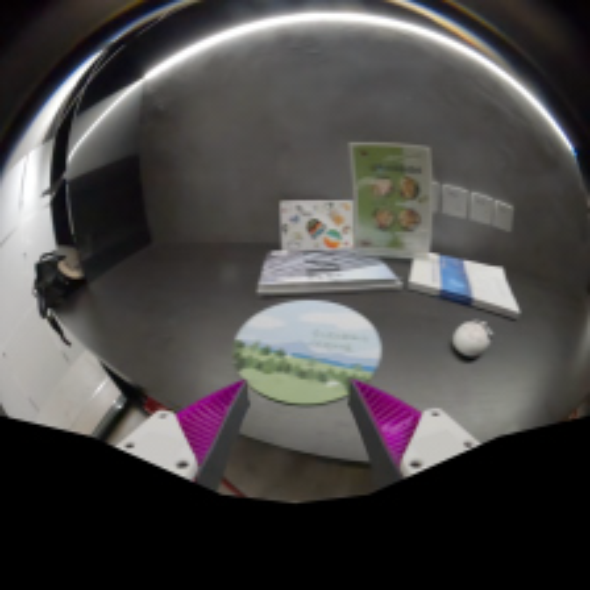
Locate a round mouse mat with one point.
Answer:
[309, 351]

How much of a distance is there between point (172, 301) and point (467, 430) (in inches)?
22.89

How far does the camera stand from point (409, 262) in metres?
0.596

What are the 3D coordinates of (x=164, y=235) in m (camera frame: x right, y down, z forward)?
(-0.586, -0.262, 0.891)

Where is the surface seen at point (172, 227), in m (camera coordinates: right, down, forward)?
(-0.526, -0.285, 0.859)

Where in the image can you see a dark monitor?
[106,204]

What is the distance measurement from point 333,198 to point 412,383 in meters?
0.555

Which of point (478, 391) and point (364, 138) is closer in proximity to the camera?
point (478, 391)

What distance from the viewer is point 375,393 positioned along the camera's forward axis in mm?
129

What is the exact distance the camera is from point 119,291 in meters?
0.536

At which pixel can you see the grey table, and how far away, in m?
[159, 304], 0.460 m

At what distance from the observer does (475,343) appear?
26.1cm

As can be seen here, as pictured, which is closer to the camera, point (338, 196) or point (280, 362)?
point (280, 362)

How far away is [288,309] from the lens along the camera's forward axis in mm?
416

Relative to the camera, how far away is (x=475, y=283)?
1.399 ft

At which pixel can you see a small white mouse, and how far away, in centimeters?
(472, 338), 26.6 centimeters

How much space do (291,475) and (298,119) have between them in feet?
4.793

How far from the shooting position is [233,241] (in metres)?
0.805

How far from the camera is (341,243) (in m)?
0.657

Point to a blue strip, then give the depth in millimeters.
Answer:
(464, 280), 440 millimeters

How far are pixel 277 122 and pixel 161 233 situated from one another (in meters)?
0.690
